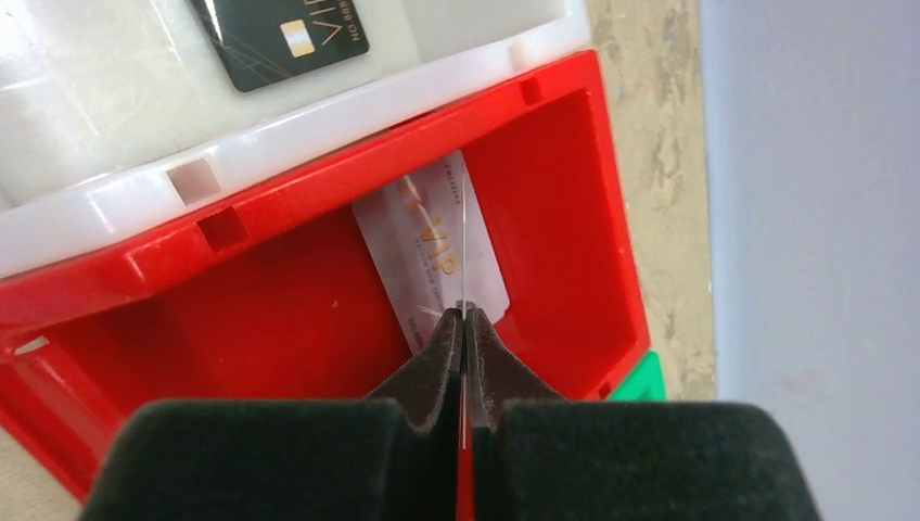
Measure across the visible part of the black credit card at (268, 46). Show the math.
True size ≈ 5.4 cm
Edges: (214, 46), (369, 46)
Size in the image = 369 - 214 = 155 px
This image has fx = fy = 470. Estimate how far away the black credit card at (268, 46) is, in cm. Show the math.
Distance from the camera = focal length × true size / size in the image = 470 × 5.4 / 155 = 16.4 cm
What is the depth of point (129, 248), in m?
0.079
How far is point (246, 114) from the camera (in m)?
0.156
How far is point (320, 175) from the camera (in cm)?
9.8
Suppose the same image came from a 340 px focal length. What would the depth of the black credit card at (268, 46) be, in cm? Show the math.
Distance from the camera = focal length × true size / size in the image = 340 × 5.4 / 155 = 11.8 cm
